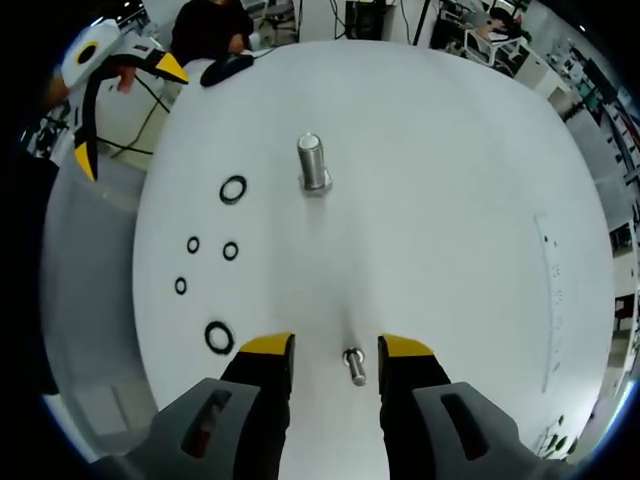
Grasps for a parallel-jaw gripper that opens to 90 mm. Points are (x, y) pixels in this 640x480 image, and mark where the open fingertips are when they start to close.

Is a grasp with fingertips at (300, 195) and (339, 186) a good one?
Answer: No

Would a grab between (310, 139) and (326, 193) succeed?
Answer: Yes

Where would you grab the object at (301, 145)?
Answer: [[289, 191], [334, 142]]

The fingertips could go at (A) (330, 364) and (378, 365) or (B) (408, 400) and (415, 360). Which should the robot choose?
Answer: A

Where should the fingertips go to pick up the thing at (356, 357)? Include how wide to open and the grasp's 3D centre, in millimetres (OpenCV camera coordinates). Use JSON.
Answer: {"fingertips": [[353, 388], [356, 342]], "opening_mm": 39, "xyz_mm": [21, 93, 142]}

